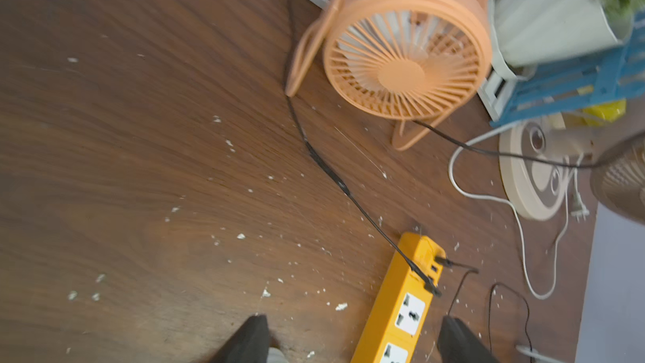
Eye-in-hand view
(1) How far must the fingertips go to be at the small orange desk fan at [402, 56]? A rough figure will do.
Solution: 18 centimetres.
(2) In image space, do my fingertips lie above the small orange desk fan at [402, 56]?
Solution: No.
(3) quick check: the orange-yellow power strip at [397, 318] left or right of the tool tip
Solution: Right.
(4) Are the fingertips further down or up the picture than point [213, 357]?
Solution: Up.
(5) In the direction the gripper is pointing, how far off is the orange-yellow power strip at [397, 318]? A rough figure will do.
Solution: 12 centimetres.
